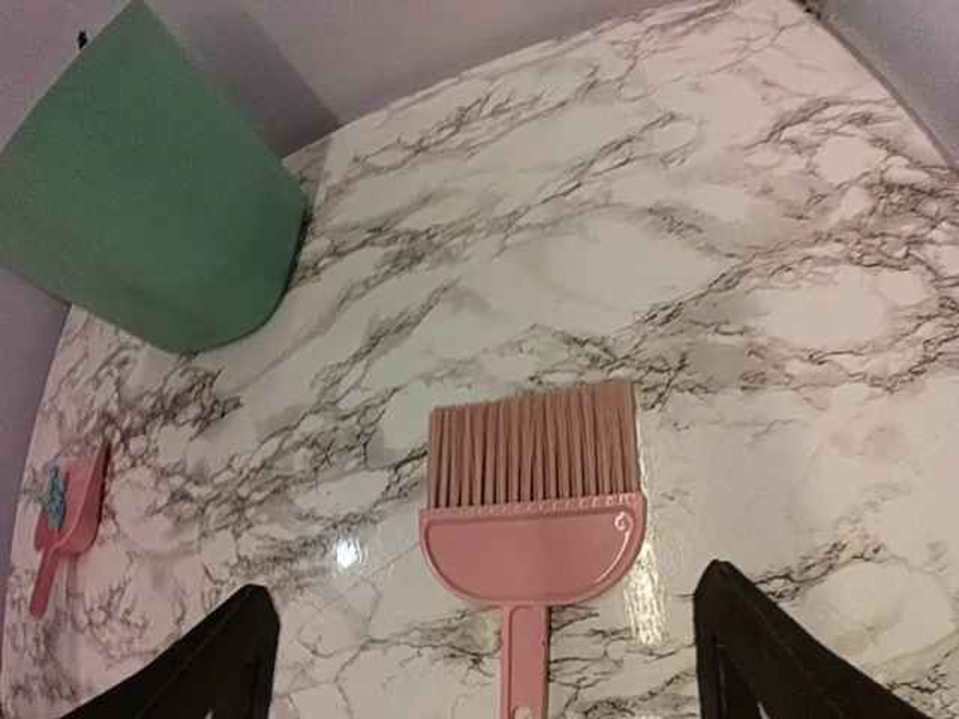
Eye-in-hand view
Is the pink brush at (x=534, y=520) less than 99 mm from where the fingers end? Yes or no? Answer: no
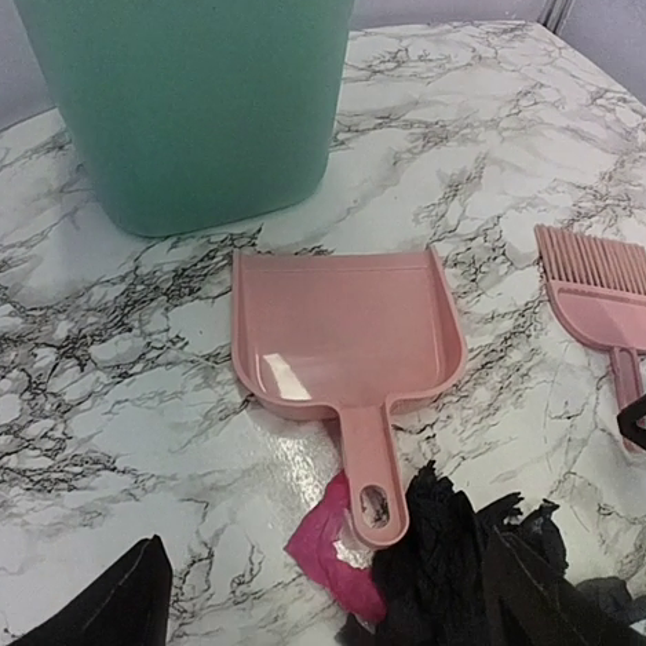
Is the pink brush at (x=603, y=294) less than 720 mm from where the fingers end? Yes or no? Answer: yes
